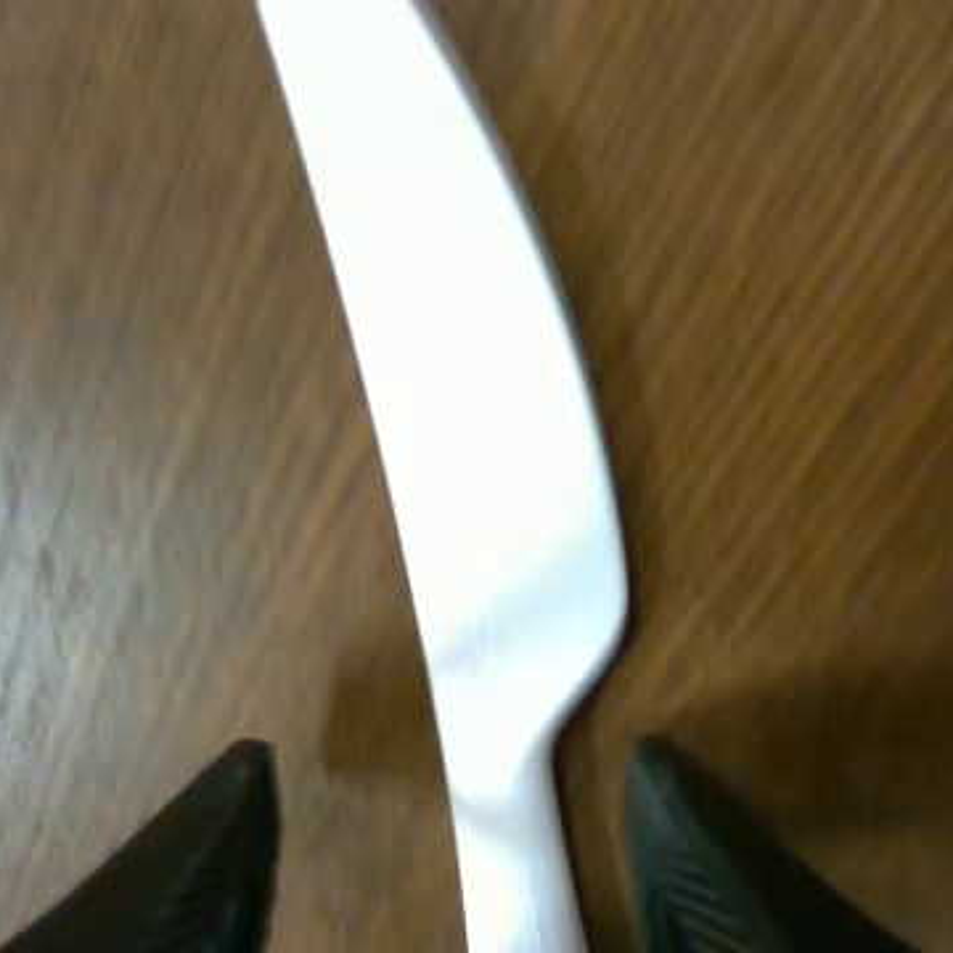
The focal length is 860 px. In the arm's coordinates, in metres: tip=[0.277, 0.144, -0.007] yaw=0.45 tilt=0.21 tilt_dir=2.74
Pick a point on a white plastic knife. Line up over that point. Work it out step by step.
White plastic knife: at (446, 279)
Spot straight below the gripper: (454, 765)
Gap right in the image ≈ -0.002 m
Gap up in the image ≈ 0.054 m
Image right, in the arm's axes = (cos(yaw), sin(yaw)) = (cos(0.45), sin(0.45)) = (0.900, 0.435)
Image up, in the arm's axes = (-sin(yaw), cos(yaw)) = (-0.435, 0.900)
Move = gap right × image right + gap up × image up = -0.002 × (0.900, 0.435) + 0.054 × (-0.435, 0.900) = (-0.025, 0.048) m
New position = tip + move = (0.277, 0.144) + (-0.025, 0.048) = (0.252, 0.192) m
Distance to move = √((-0.025)² + 0.048²) = 0.054 m
Lined up before the move (within 0.02 m)? 0.054 ≥ 0.02, so no
